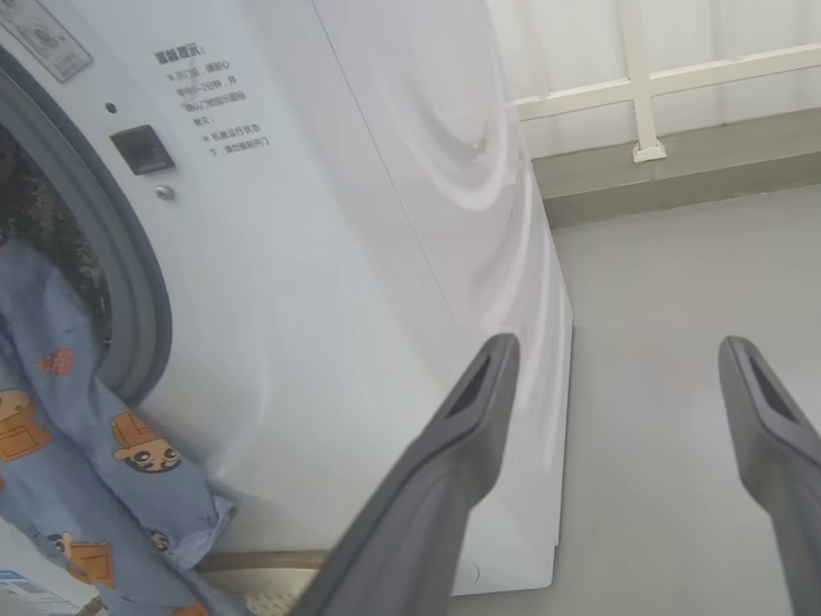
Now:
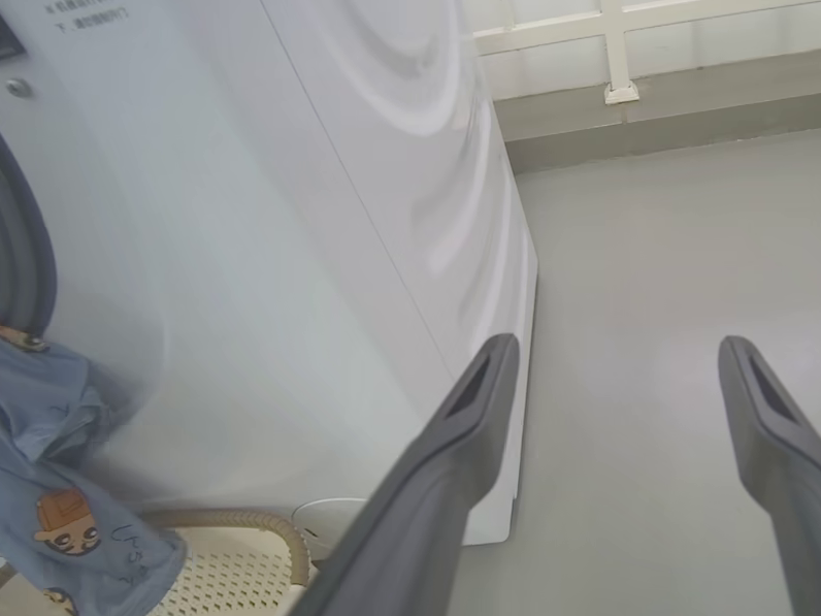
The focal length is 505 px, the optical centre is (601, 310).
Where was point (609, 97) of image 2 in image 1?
[637, 156]
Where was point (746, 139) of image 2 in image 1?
[770, 192]
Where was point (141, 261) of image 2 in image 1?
[250, 330]
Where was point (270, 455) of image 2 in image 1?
[341, 500]
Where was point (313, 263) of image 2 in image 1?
[397, 333]
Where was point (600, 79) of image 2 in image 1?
[628, 138]
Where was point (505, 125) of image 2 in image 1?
[542, 184]
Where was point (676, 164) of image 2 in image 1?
[702, 217]
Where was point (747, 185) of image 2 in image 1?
[772, 236]
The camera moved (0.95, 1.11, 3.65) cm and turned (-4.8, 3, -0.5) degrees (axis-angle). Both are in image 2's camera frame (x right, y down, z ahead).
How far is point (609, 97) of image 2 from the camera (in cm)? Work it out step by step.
In image 1: (637, 156)
Lens distortion: small
Without the rotation = (637, 156) rotated by (4.8, -3, 0.5) degrees = (613, 109)
Parallax in y = 109 − 97 = 12 px
Pixels from centre = 109 − 310 = -201 px
Depth = (focal length × move down − pixels from centre × move ahead) / parallax = (505 × 1.11 − (-201) × 3.65) / 12 = (560.55 − (-733.65)) / 12 = 1294.2 / 12 = 107.9 cm
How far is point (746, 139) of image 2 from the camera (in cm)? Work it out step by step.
In image 1: (770, 192)
Lens distortion: small
Without the rotation = (770, 192) rotated by (4.8, -3, 0.5) degrees = (746, 150)
Parallax in y = 150 − 139 = 11 px
Pixels from centre = 150 − 310 = -160 px
Depth = (focal length × move down − pixels from centre × move ahead) / parallax = (505 × 1.11 − (-160) × 3.65) / 11 = (560.55 − (-584)) / 11 = 1144.55 / 11 = 104.0 cm
